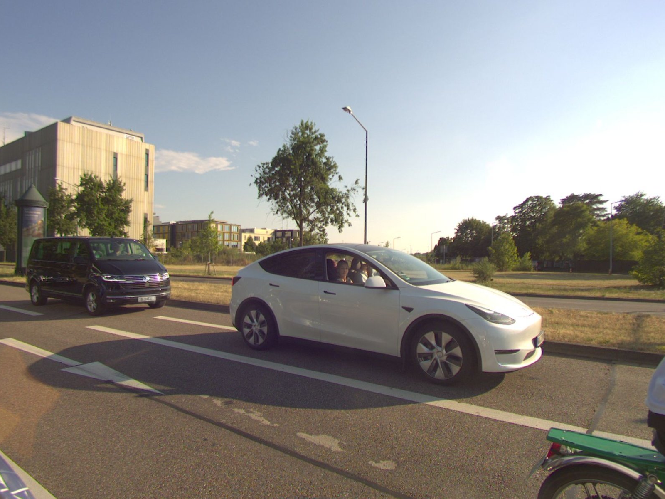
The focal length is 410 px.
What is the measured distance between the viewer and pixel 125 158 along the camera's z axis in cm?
7792

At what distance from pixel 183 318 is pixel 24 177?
87776 mm

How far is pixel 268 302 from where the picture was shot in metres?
6.05

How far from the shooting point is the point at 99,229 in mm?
43948

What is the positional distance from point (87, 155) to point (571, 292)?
7792cm

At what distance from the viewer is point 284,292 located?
234 inches

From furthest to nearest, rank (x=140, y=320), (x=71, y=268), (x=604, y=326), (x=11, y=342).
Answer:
(x=71, y=268) > (x=140, y=320) > (x=604, y=326) > (x=11, y=342)

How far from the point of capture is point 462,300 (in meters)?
4.67

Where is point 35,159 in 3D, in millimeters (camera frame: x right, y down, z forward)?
(-54284, -16019, 73498)

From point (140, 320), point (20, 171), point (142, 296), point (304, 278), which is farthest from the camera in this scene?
point (20, 171)

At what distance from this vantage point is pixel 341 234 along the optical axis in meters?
27.7

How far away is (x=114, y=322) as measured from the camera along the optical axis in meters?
8.97

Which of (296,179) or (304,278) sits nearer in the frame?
(304,278)

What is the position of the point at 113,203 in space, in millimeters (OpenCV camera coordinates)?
(-24892, -5120, 45971)

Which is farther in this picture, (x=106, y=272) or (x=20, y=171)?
(x=20, y=171)

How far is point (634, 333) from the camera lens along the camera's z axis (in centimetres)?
762

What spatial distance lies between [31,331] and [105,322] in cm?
136

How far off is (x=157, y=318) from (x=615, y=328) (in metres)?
9.42

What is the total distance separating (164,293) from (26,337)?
3.40 meters

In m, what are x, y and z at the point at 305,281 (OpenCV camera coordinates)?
(-0.39, 0.44, 5.85)

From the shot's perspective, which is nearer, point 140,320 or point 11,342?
point 11,342

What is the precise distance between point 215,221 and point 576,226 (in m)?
66.1

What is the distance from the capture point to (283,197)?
3115 centimetres
